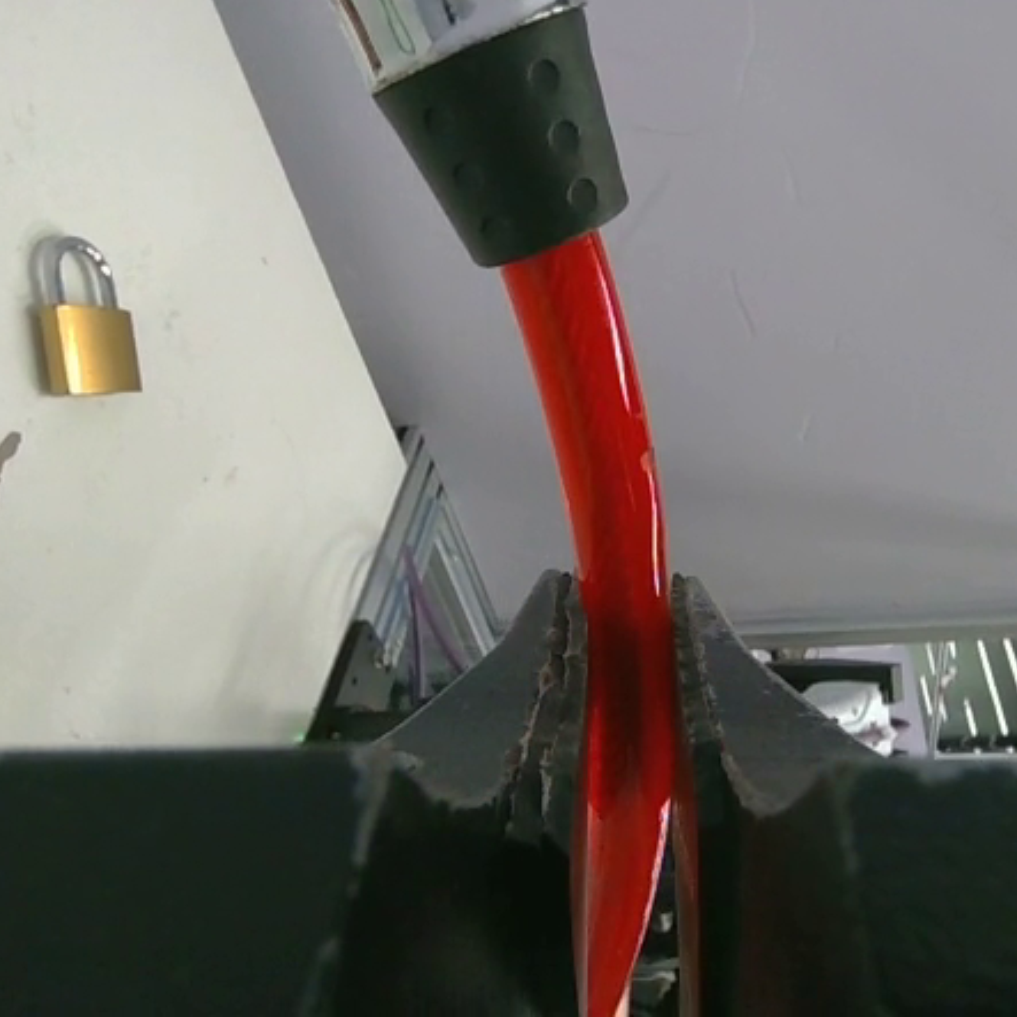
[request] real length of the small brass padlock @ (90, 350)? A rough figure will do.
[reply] 7 cm
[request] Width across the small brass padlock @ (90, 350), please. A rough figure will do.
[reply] 4 cm
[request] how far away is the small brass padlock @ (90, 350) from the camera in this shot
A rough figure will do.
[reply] 40 cm
